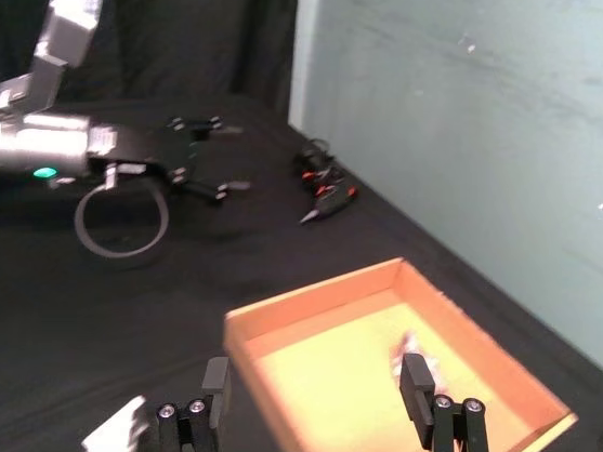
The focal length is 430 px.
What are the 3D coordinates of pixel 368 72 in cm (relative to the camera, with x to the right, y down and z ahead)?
(15.7, -36.0, 100.2)

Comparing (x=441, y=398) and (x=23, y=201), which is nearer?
(x=441, y=398)

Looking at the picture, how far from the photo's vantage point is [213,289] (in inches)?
16.77

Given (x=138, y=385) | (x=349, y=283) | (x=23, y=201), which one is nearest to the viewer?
(x=138, y=385)

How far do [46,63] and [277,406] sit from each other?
0.961 feet

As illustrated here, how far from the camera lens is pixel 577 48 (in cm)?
63.3

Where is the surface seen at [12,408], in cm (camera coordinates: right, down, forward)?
(-20.7, 13.1, 29.6)

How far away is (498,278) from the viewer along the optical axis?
0.82 meters

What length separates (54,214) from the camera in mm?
469

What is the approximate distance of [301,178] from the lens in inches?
25.12

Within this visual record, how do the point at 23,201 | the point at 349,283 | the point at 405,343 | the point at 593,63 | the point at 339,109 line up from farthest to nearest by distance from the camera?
the point at 339,109, the point at 593,63, the point at 23,201, the point at 349,283, the point at 405,343

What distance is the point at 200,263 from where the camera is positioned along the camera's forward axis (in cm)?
45.1

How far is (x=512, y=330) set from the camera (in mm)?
458

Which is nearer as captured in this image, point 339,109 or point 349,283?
point 349,283

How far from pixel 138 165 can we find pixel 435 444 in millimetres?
347

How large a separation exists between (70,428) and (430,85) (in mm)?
827

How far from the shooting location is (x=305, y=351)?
38.5 centimetres

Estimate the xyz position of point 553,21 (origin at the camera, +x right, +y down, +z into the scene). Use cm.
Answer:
(38.2, -31.1, 65.2)

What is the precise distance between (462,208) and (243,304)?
1.941 feet

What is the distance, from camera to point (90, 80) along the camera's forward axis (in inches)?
32.00

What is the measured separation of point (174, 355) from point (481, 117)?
684mm

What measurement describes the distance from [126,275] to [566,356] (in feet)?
1.48

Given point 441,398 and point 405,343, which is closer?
point 441,398
